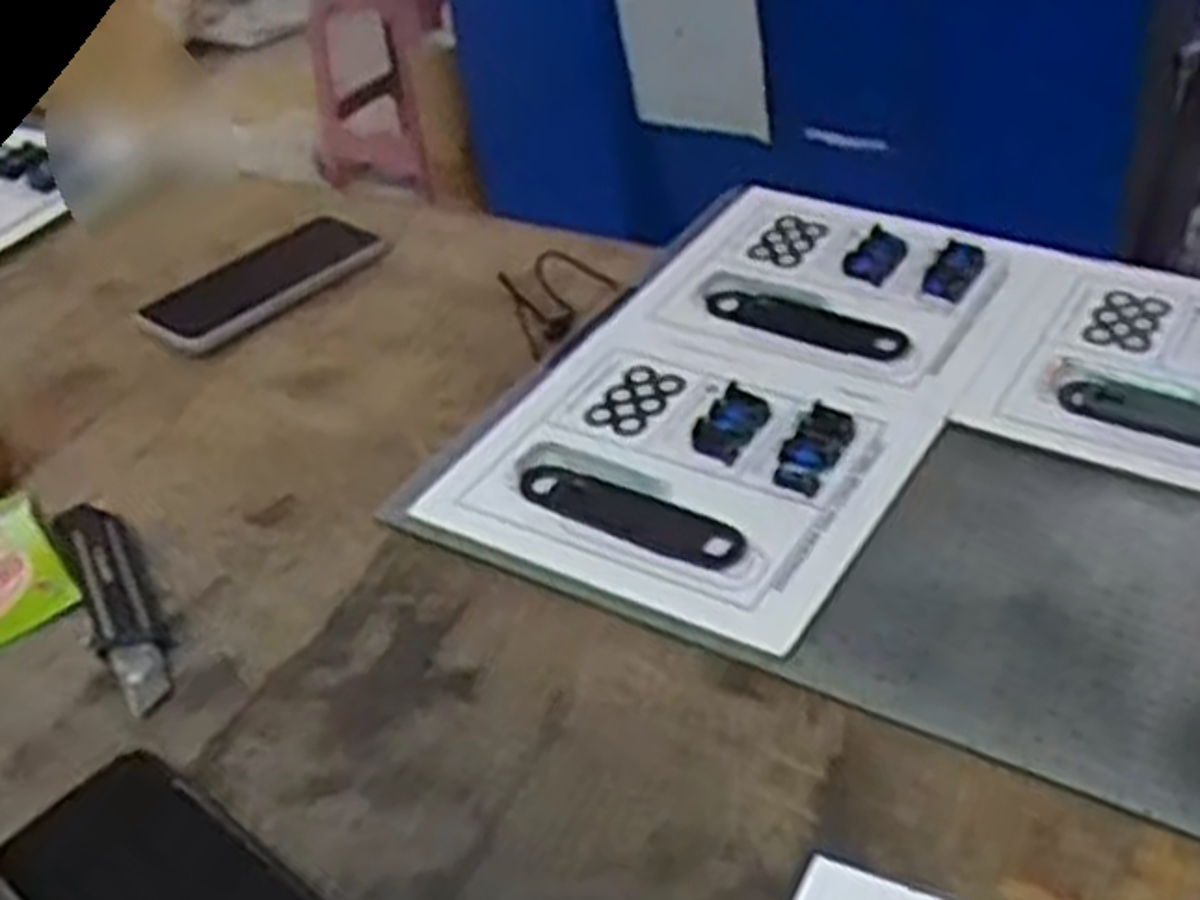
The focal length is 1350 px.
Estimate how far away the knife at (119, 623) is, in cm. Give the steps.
Opposite edges: (83, 502), (156, 709)
True size across the view ≈ 10.9 cm
Size in the image = √((156 − 83)² + (709 − 502)²) = 219 px
Distance from the camera = focal length × true size / size in the image = 1350 × 10.9 / 219 = 67.2 cm
